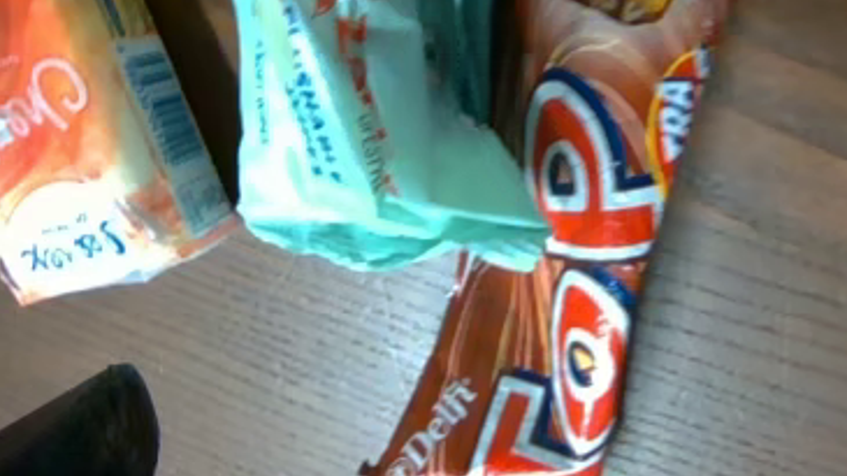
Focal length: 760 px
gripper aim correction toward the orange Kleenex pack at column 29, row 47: 10 cm to the left, 2 cm up
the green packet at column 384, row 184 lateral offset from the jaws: 2 cm to the left
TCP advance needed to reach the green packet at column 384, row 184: 4 cm
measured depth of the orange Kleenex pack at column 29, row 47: 15 cm
